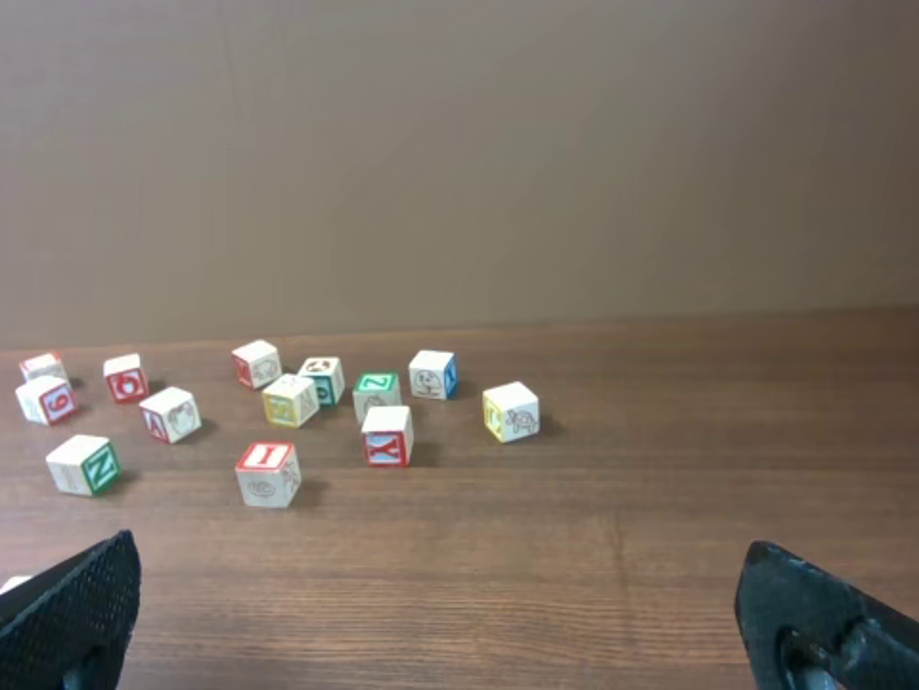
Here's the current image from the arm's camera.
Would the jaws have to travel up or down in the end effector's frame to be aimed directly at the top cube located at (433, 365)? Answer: The gripper should go down.
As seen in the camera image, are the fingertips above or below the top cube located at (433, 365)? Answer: The fingertips appear below the top cube located at (433, 365) in the camera image.
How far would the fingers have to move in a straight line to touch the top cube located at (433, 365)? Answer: Close to 16.0 inches.
